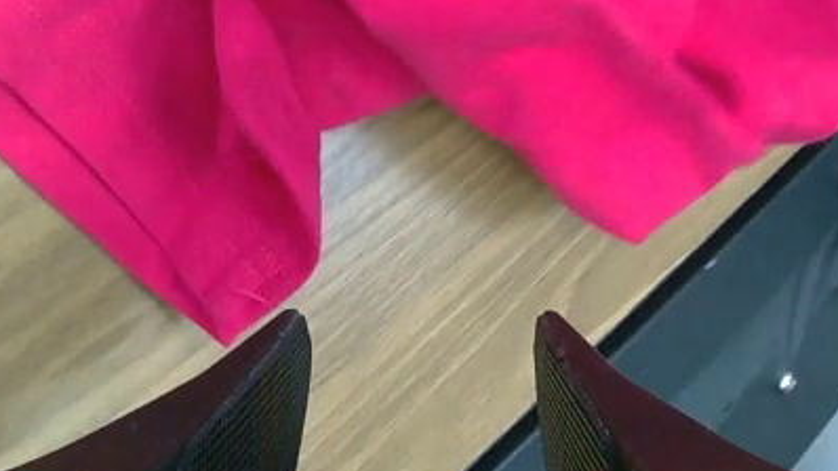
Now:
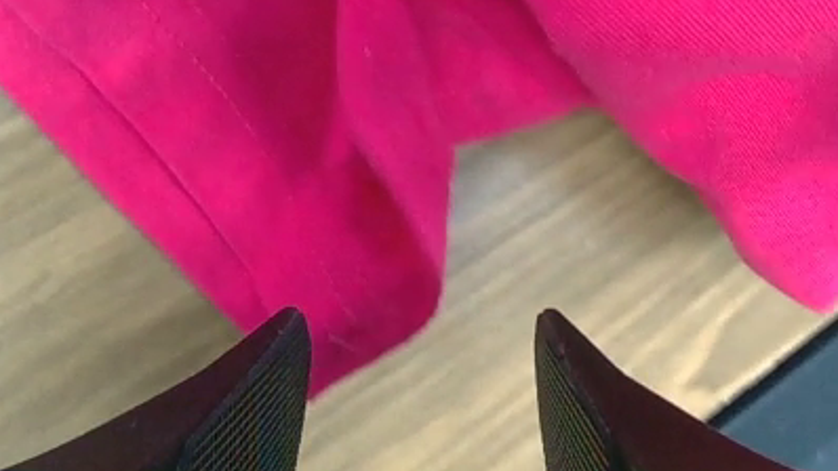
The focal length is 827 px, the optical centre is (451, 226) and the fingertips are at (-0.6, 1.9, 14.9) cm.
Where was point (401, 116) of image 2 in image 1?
[275, 113]
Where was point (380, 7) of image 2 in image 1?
[248, 27]
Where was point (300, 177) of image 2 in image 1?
[201, 170]
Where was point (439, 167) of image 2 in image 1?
[310, 150]
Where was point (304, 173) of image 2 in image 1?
[204, 166]
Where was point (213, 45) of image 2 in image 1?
[121, 68]
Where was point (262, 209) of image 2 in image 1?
[173, 199]
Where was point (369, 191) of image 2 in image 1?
[255, 169]
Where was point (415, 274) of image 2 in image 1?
[302, 237]
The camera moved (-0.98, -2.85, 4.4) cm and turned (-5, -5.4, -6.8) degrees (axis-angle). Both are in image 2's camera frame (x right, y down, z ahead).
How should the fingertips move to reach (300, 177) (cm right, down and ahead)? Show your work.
In image 1: (201, 170)
Lens distortion: small
With the camera's turn undone = (201, 170) rotated by (5, 5.4, 6.8) degrees = (294, 75)
Shift in y = 75 - 177 = -102 px
Pixels from centre = 75 - 226 = -151 px
Depth = (focal length × move down - pixels from centre × move ahead) / shift = (827 × (-2.85) - (-151) × 4.4) / (-102) = (-2356.95 - (-664.4)) / (-102) = -1692.55 / (-102) = 16.6 cm
Right of the camera = (x - centre x) × depth / focal length = (300 - 451) × 16.6 / 827 = -3.0 cm
Down from the camera = (y - centre y) × depth / focal length = (177 - 226) × 16.6 / 827 = -1.0 cm
From the fingertips = (right, down, depth) - fingertips = (-3.0, -1.0, 16.6) - (-0.6, 1.9, 14.9) = (-2.4, -2.9, 1.7) cm
Between the fingers? no
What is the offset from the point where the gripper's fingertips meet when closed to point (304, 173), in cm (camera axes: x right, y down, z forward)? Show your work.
In image 1: (204, 166)
Lens distortion: small
With the camera's turn undone = (204, 166) rotated by (5, 5.4, 6.8) degrees = (297, 71)
Shift in y = 71 - 173 = -102 px
Pixels from centre = 71 - 226 = -155 px
Depth = (focal length × move down - pixels from centre × move ahead) / shift = (827 × (-2.85) - (-155) × 4.4) / (-102) = (-2356.95 - (-682)) / (-102) = -1674.95 / (-102) = 16.4 cm
Right of the camera = (x - centre x) × depth / focal length = (304 - 451) × 16.4 / 827 = -2.9 cm
Down from the camera = (y - centre y) × depth / focal length = (173 - 226) × 16.4 / 827 = -1.1 cm
From the fingertips = (right, down, depth) - fingertips = (-2.9, -1.1, 16.4) - (-0.6, 1.9, 14.9) = (-2.3, -3.0, 1.5) cm
Between the fingers? no
